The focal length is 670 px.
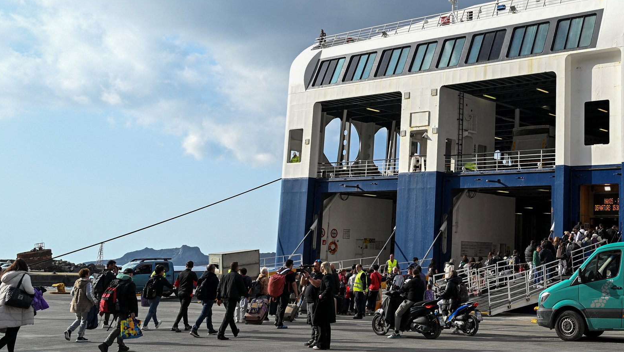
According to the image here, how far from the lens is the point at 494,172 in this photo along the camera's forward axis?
30584mm

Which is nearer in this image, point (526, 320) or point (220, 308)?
point (526, 320)

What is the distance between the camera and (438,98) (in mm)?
32063

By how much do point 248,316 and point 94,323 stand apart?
4230mm

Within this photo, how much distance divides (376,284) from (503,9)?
652 inches

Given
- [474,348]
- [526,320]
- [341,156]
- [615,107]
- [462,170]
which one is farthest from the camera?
[341,156]

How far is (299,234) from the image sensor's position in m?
37.0

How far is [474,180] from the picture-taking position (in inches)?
1229

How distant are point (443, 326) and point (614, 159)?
14.5m

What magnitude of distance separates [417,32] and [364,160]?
29.3 feet

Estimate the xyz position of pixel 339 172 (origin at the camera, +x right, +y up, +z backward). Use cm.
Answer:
(157, 22, -3802)

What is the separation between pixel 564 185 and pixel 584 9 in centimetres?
745

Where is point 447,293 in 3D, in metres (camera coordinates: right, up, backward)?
(3.25, -2.80, -16.01)

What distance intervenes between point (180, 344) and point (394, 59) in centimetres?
2414

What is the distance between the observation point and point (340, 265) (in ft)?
119

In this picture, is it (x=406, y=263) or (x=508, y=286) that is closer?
(x=508, y=286)

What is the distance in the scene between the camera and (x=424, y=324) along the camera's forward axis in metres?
15.0

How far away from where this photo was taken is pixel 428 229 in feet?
104

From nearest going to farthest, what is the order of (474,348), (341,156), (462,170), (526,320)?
(474,348)
(526,320)
(462,170)
(341,156)

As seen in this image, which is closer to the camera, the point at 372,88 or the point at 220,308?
the point at 220,308

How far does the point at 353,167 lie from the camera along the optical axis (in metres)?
37.0

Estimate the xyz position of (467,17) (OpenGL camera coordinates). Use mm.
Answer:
(7711, 7864, -33419)

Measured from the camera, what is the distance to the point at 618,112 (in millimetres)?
26594
